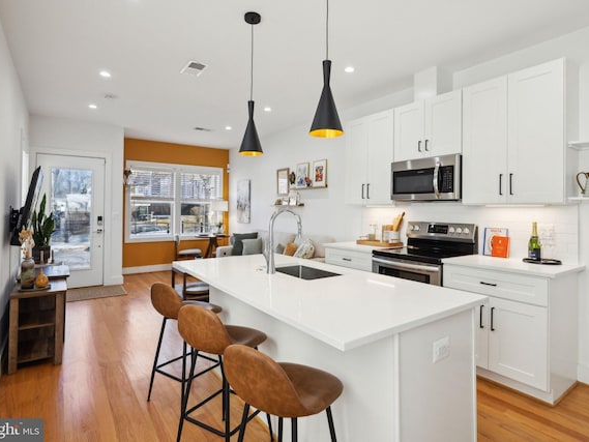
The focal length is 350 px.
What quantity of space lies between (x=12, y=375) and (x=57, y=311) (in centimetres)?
57

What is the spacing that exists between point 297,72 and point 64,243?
491 centimetres

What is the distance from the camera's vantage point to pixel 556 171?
103 inches

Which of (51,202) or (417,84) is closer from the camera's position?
(417,84)

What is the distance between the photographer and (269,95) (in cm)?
447

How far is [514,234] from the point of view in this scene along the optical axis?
3.10m

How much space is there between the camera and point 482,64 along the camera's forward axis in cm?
338

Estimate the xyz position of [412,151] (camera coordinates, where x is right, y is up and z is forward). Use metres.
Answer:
(1.25, 0.73, 3.65)

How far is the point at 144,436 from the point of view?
2.13 m

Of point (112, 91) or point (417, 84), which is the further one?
point (112, 91)

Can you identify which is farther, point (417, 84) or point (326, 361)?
point (417, 84)

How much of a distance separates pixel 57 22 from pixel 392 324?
3377 millimetres

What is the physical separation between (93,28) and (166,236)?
5257 millimetres

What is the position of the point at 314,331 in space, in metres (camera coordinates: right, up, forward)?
(0.08, -0.42, 1.33)

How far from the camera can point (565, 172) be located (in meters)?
2.58

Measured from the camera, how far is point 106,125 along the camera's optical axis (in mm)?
6137

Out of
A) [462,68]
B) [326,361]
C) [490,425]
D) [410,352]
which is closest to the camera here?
[410,352]

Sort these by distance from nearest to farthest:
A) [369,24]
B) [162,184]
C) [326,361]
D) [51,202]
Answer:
1. [326,361]
2. [369,24]
3. [51,202]
4. [162,184]

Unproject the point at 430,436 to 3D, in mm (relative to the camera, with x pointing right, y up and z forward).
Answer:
(602, -955, 1527)

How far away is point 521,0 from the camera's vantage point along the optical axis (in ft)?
7.76

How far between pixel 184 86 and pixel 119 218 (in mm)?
3264

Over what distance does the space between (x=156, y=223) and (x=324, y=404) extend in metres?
7.02

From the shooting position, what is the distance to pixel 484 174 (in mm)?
3053
